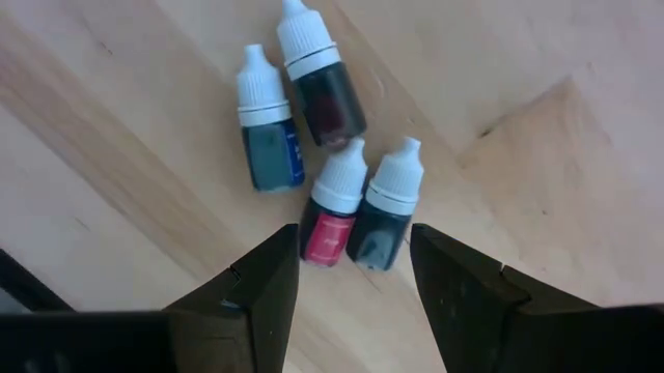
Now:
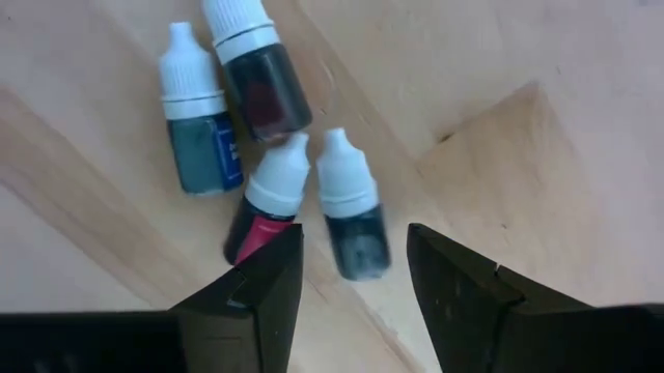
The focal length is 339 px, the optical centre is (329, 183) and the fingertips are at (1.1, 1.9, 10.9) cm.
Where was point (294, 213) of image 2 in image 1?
[354, 211]
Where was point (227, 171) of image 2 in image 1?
[293, 170]
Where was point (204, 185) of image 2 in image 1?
[274, 184]
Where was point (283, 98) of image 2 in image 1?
[344, 109]
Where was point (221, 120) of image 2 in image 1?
[288, 126]
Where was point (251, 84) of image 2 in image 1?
[317, 97]
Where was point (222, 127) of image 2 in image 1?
[289, 132]
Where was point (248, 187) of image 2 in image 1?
[313, 187]
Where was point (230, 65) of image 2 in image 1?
[299, 81]
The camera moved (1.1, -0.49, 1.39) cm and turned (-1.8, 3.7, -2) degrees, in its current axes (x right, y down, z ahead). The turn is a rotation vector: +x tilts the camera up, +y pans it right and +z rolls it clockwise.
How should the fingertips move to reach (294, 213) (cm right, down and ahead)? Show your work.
Same point in image 1: (354, 211)
Lens distortion: small
Without the rotation = (354, 211) rotated by (1.8, -3.7, 2) degrees = (331, 201)
Shift in x = 331 - 294 = 37 px
Pixels from centre = 331 - 329 = 2 px
Depth = (focal length · move right - pixels from centre · move ahead) / shift = (339 · 1.1 - 2 · 1.39) / 37 = (372.9 - 2.78) / 37 = 370.12 / 37 = 10.0 cm
Right of the camera = (x - centre x) · depth / focal length = (294 - 329) · 10.0 / 339 = -1.0 cm
Down from the camera = (y - centre y) · depth / focal length = (213 - 183) · 10.0 / 339 = 0.9 cm
Offset = (right, down, depth) - fingertips = (-1.0, 0.9, 10.0) - (1.1, 1.9, 10.9) = (-2.1, -1.0, -0.9) cm
Between the fingers? maybe
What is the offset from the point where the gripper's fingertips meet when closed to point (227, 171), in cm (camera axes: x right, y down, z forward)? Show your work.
Same point in image 1: (293, 170)
Lens distortion: small
Without the rotation = (293, 170) rotated by (1.8, -3.7, 2) degrees = (271, 158)
Shift in x = 271 - 227 = 44 px
Pixels from centre = 271 - 329 = -58 px
Depth = (focal length · move right - pixels from centre · move ahead) / shift = (339 · 1.1 - (-58) · 1.39) / 44 = (372.9 - (-80.62)) / 44 = 453.52 / 44 = 10.3 cm
Right of the camera = (x - centre x) · depth / focal length = (227 - 329) · 10.3 / 339 = -3.1 cm
Down from the camera = (y - centre y) · depth / focal length = (171 - 183) · 10.3 / 339 = -0.4 cm
Offset = (right, down, depth) - fingertips = (-3.1, -0.4, 10.3) - (1.1, 1.9, 10.9) = (-4.2, -2.3, -0.6) cm
Between the fingers? no
